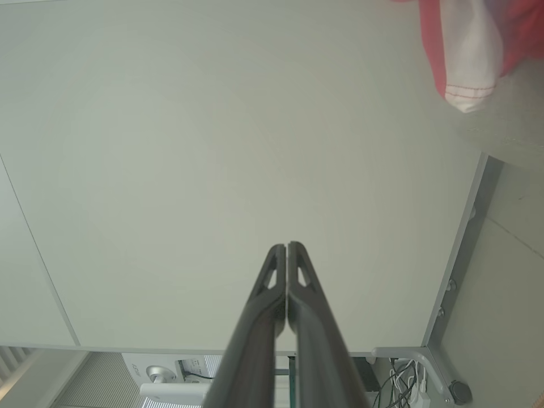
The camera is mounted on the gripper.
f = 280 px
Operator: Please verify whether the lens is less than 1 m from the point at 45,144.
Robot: Yes.
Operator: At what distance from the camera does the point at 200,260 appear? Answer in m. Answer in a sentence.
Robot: The z-distance from the camera to the point at 200,260 is 0.790 m.
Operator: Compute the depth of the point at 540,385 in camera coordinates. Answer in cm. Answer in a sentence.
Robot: From the lens, the point at 540,385 is about 50.1 cm away.
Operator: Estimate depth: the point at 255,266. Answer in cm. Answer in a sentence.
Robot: The camera sees the point at 255,266 at a depth of 78.6 cm.
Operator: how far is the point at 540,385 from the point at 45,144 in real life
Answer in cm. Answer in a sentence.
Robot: A string stretched from the point at 45,144 to the point at 540,385 would measure 124.1 cm.
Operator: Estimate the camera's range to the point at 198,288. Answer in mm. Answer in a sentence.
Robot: Looking through the camera, the point at 198,288 is about 823 mm away.
